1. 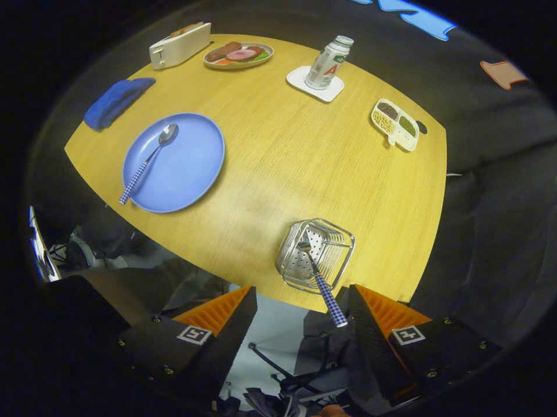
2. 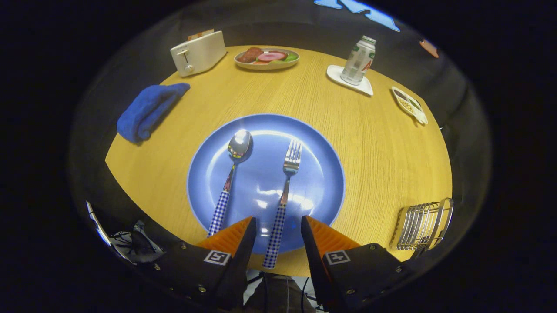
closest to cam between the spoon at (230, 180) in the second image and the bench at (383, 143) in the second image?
For the spoon at (230, 180) in the second image versus the bench at (383, 143) in the second image, closer to the camera is the spoon.
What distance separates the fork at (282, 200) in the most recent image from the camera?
Measured from the camera, the fork at (282, 200) in the most recent image is 17.2 cm away.
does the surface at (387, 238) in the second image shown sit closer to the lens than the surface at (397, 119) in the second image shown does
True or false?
true
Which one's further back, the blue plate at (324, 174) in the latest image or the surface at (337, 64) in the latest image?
Checking the blue plate at (324, 174) in the latest image against the surface at (337, 64) in the latest image, the farther from the camera turns out to be the surface at (337, 64) in the latest image.
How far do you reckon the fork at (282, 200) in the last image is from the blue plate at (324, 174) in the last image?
In the real scene, the fork at (282, 200) in the last image and the blue plate at (324, 174) in the last image are separated by 7.0 cm, point to point.
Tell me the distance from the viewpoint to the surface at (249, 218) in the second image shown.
In camera coordinates, the surface at (249, 218) in the second image shown has a depth of 13.9 cm.
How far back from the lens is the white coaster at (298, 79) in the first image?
The distance between the lens and the white coaster at (298, 79) in the first image is 37.2 cm.
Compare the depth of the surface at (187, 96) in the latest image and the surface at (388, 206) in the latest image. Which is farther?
As for the surface at (187, 96) in the latest image and the surface at (388, 206) in the latest image, the farther away is the surface at (187, 96) in the latest image.
